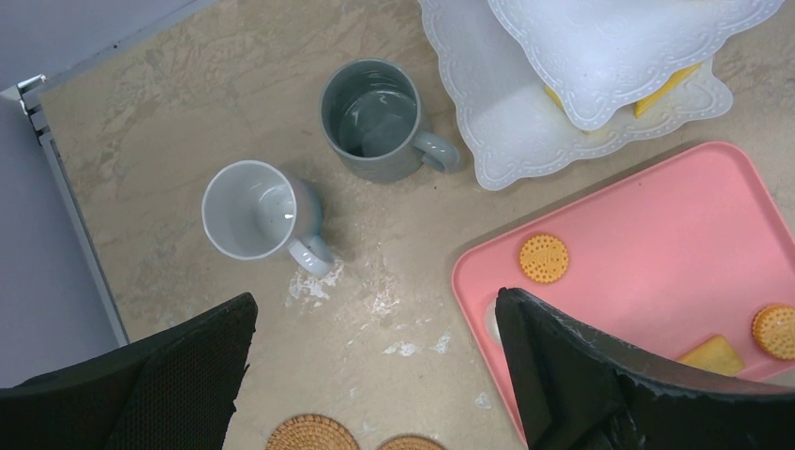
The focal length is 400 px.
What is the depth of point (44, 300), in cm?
43.1
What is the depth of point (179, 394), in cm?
9.4
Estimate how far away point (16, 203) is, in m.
0.447
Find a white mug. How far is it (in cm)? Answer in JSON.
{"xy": [261, 205], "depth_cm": 43.1}
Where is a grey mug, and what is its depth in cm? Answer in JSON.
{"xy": [382, 140], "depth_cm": 42.2}
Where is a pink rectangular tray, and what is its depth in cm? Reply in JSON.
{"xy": [677, 238], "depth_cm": 38.9}
